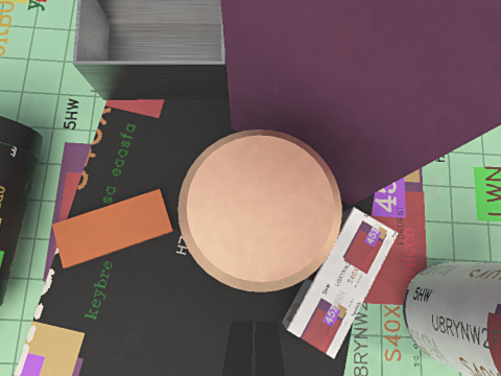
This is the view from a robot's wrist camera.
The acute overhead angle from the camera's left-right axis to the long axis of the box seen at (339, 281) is 59 degrees.
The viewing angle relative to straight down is 11 degrees.
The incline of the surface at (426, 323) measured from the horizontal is 90 degrees.
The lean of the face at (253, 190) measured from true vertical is 90 degrees.
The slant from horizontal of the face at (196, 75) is 90 degrees.
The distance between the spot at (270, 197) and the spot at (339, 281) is 109 millimeters.
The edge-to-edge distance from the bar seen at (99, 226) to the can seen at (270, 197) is 23 millimeters.
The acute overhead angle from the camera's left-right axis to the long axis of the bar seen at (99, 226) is 19 degrees.
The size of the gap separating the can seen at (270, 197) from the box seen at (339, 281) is 15 millimeters.
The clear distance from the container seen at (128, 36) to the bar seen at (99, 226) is 69 millimeters.
